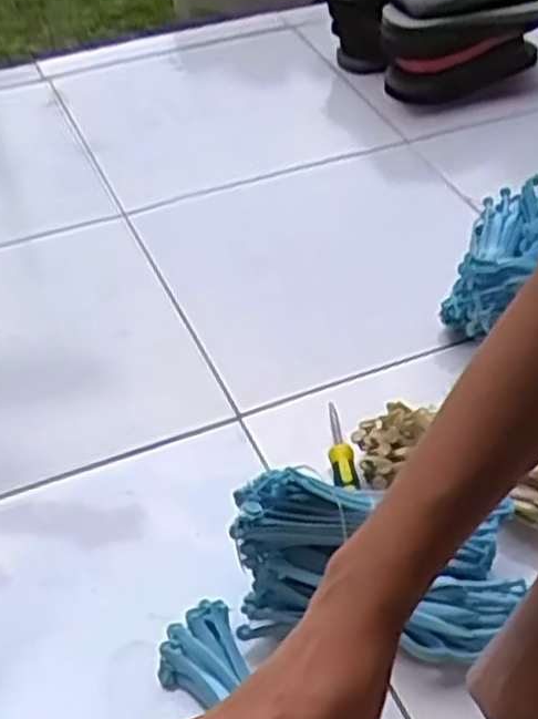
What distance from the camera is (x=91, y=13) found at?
7.518 ft

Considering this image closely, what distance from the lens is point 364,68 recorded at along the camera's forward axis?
50.66 inches

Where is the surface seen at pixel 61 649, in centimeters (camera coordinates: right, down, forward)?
(-16.1, 22.4, 65.4)

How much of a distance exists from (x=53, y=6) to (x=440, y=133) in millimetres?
1365

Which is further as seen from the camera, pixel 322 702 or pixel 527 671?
pixel 527 671

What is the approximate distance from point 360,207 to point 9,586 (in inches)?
29.34

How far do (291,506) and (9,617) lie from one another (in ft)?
0.787

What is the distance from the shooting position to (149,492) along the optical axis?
2.503 ft

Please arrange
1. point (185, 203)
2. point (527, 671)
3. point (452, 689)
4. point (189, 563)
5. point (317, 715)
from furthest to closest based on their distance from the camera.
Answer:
point (185, 203), point (189, 563), point (452, 689), point (527, 671), point (317, 715)

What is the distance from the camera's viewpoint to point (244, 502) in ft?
2.049

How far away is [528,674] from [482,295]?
46.3 centimetres

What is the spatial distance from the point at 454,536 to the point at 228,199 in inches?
32.38

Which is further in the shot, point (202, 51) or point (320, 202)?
point (202, 51)

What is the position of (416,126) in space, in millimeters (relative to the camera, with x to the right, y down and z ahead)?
(198, -298, 1205)

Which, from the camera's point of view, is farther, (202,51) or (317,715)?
(202,51)

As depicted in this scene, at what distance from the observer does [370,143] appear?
1.185 metres

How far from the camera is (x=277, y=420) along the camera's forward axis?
843 mm

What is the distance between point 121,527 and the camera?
73.1cm

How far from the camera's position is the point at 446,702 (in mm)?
599

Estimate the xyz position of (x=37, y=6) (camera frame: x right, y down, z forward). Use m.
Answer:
(-0.512, -0.770, 2.217)

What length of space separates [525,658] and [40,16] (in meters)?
2.156

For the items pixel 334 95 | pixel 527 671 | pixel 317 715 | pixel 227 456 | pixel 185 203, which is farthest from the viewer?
pixel 334 95

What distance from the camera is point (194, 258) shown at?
3.857 feet
